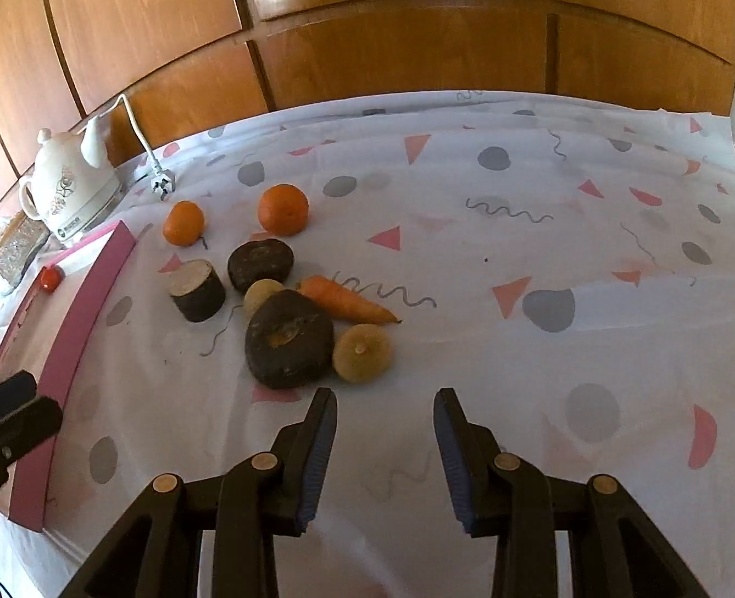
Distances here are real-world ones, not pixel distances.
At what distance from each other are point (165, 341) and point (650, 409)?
282 millimetres

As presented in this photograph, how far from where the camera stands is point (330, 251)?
0.228m

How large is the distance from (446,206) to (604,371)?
15.8 cm

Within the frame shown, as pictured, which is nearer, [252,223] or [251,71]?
[252,223]

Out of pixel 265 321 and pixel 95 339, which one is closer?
pixel 265 321

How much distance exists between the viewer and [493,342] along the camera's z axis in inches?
6.20

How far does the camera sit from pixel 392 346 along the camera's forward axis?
0.168 metres

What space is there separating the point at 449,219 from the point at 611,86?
1.207 feet

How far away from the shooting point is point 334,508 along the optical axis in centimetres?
11.7

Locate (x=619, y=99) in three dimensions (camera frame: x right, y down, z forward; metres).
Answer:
(0.345, -0.283, 0.312)

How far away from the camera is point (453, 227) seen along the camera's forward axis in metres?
0.224

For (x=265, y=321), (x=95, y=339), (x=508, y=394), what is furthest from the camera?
(x=95, y=339)

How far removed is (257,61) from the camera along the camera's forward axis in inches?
14.19

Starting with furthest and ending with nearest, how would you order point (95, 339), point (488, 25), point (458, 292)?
point (488, 25) > point (95, 339) > point (458, 292)

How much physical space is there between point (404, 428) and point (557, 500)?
8.3cm

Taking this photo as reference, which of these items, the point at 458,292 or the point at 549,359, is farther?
the point at 458,292

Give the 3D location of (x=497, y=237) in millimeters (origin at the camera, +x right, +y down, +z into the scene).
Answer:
(86, -41, 210)

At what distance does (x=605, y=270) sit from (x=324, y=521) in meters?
0.206

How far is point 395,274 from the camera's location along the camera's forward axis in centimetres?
20.2

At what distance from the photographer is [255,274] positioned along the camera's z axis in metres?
0.197

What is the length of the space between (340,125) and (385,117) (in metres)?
0.054

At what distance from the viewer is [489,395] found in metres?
0.141

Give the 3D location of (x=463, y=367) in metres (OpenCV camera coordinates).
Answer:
(0.045, 0.032, 0.152)
